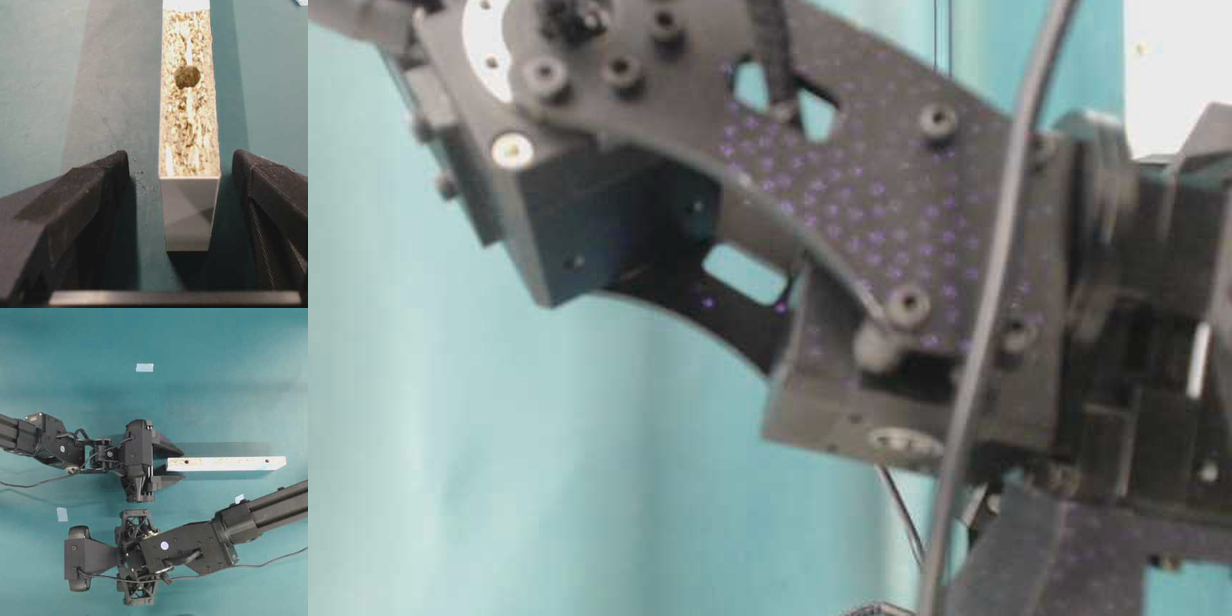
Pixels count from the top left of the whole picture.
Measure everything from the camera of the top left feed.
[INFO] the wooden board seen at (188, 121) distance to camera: 12.2 centimetres
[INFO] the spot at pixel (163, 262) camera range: 16.4 centimetres
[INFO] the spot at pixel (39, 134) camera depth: 19.9 centimetres
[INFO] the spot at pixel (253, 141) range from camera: 19.1 centimetres
